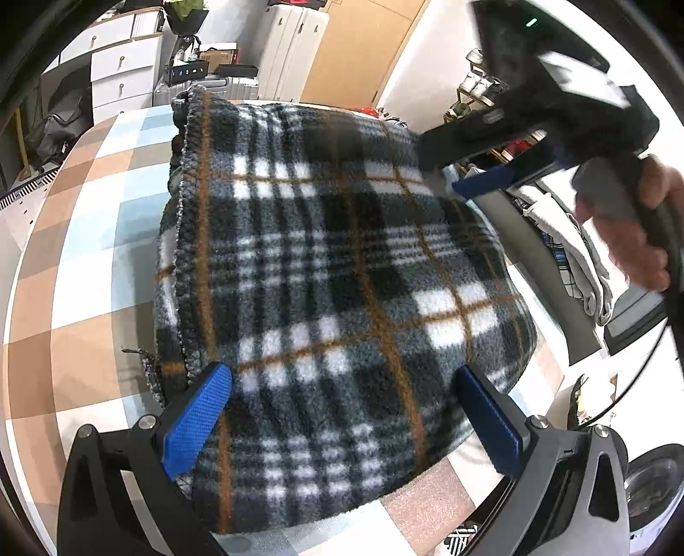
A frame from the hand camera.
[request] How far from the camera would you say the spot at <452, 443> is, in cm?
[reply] 9.8 cm
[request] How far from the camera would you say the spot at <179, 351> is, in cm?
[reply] 9.5 cm
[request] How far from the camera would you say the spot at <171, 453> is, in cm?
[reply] 5.1 cm
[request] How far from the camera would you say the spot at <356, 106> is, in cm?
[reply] 183.2 cm
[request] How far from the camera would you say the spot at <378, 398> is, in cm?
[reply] 10.0 cm
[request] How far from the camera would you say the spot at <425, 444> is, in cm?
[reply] 9.4 cm
